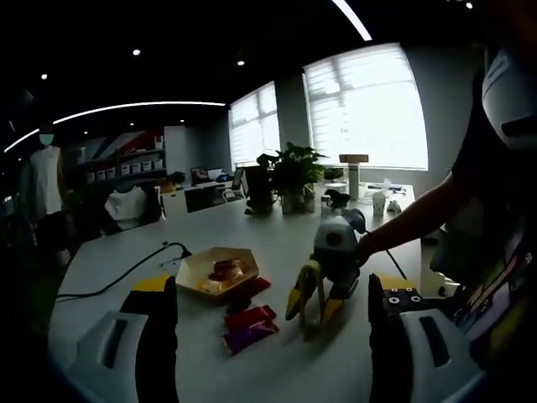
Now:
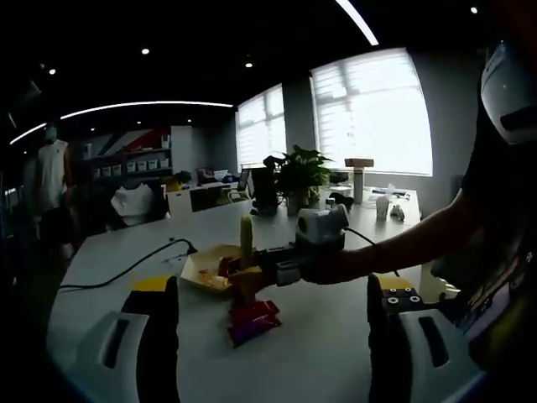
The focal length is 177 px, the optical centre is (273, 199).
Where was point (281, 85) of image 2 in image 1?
[273, 82]
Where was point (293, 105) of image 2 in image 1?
[286, 102]
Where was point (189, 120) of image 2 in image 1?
[182, 120]
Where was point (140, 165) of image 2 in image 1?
[134, 167]
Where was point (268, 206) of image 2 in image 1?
[262, 205]
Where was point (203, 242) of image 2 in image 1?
[197, 245]
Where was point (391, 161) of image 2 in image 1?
[385, 156]
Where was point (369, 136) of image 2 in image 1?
[363, 131]
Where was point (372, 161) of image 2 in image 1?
[366, 156]
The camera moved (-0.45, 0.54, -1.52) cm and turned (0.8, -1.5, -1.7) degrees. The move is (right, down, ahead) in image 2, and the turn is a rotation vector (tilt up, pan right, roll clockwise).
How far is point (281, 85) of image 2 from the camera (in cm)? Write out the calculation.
Same point in image 1: (273, 82)
Lens distortion: too large to triangulate
Depth ≈ 278.1 cm
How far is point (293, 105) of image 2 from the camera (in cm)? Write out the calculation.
Same point in image 1: (286, 102)
Lens distortion: too large to triangulate
Depth ≈ 269.6 cm
